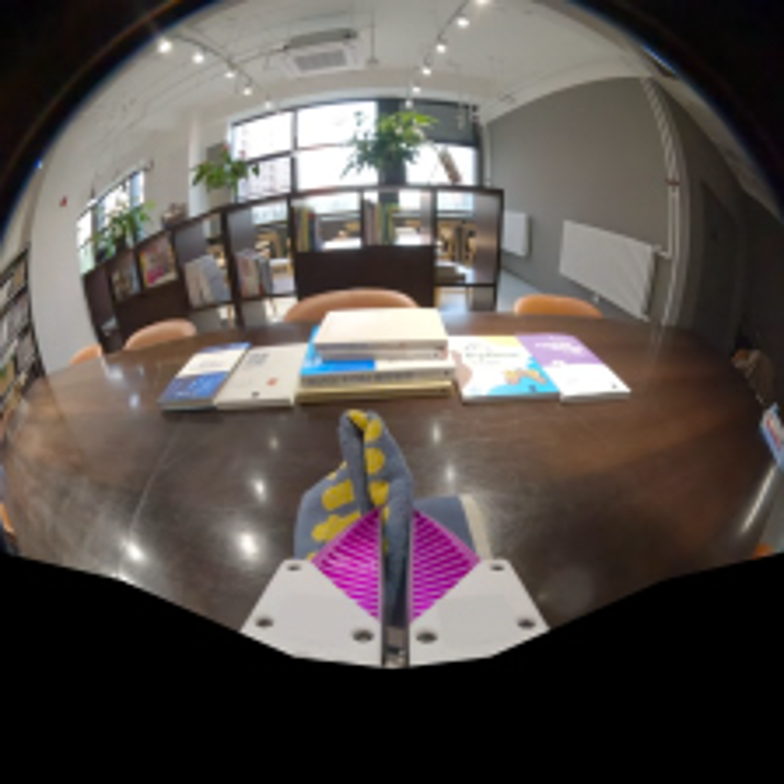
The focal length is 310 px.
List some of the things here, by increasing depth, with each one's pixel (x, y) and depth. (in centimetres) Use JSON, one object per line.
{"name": "blue book", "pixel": [316, 369], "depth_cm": 50.0}
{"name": "beige book", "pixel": [344, 393], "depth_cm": 50.2}
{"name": "purple white book", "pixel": [579, 376], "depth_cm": 53.3}
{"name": "white book", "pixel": [397, 330], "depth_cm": 53.7}
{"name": "blue book", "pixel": [204, 372], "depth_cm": 55.1}
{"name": "white book", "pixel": [267, 376], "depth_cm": 55.1}
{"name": "yellow blue book", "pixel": [488, 369], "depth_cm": 56.4}
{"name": "orange chair", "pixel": [162, 330], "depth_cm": 85.1}
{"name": "orange chair", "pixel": [313, 309], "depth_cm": 86.3}
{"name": "orange chair", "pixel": [537, 302], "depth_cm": 89.8}
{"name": "green potted plant", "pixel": [397, 138], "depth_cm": 114.5}
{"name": "green potted plant", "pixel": [225, 173], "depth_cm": 130.1}
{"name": "dark wooden bookshelf", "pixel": [411, 271], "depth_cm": 147.5}
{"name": "white radiator", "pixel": [614, 267], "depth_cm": 214.0}
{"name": "white radiator", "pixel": [516, 225], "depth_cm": 400.0}

